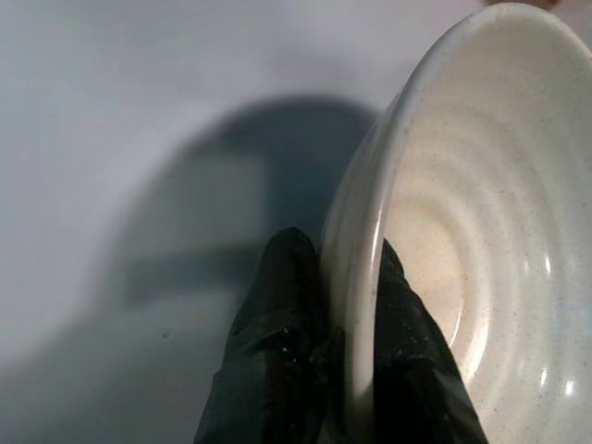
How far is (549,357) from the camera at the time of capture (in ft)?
0.512

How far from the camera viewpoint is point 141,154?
0.100 metres

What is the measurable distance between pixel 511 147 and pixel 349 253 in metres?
0.109

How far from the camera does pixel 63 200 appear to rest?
90 mm

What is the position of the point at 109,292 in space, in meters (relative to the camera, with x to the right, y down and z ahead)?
(-0.045, 0.018, 0.091)

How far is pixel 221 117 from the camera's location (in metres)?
0.114

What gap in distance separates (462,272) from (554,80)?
0.074 m

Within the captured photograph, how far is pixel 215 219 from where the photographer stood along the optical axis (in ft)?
0.351

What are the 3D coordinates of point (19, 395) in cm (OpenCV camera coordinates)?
(-5.9, 3.8, 8.0)

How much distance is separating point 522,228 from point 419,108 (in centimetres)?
11.8

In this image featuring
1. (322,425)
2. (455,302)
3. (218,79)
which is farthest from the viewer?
(455,302)

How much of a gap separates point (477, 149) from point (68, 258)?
0.134 meters

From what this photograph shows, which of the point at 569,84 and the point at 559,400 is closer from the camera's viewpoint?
the point at 569,84

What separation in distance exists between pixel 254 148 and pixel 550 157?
11.3cm

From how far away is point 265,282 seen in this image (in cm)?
7.0

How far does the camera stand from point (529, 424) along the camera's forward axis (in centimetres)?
14.9

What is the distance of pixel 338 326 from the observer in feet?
0.206

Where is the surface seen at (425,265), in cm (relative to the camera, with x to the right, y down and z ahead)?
(4.8, 1.8, 13.8)

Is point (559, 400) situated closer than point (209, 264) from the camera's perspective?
No

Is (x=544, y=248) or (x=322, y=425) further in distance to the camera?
(x=544, y=248)

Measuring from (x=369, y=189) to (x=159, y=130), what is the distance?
0.224 ft

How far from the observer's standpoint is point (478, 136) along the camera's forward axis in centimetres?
13.5

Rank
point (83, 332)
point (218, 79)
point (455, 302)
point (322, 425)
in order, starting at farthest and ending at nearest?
point (455, 302) > point (218, 79) > point (83, 332) > point (322, 425)
